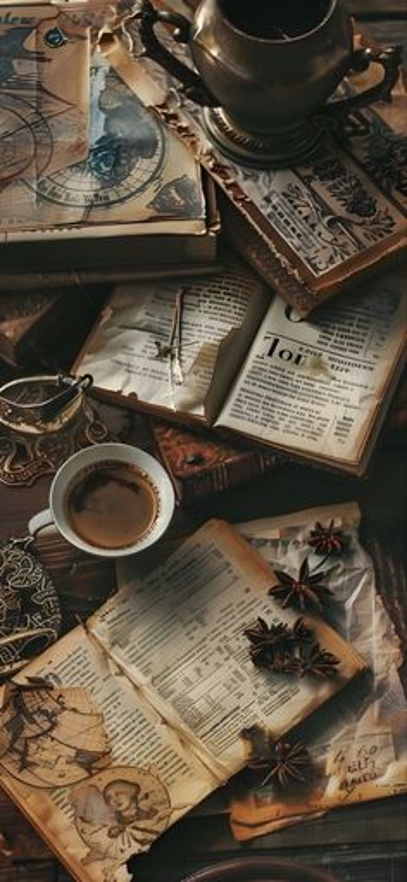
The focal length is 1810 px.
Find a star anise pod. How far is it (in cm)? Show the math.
Pixel: (276, 758)
Opposite edges: (242, 732), (306, 779)
Size in the image = √((306 − 242)² + (779 − 732)²) = 79 px
True size ≈ 5.0 cm
Distance from the camera = focal length × true size ÷ size in the image = 1810 × 5.0 ÷ 79 = 114.6 cm
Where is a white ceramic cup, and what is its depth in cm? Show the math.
Pixel: (99, 459)
Opposite edges: (30, 520), (169, 484)
Size in the image = √((169 − 30)² + (520 − 484)²) = 144 px
True size ≈ 9.5 cm
Distance from the camera = focal length × true size ÷ size in the image = 1810 × 9.5 ÷ 144 = 119.4 cm
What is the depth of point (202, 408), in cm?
120.6
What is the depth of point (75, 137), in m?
1.264
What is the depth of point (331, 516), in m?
1.214
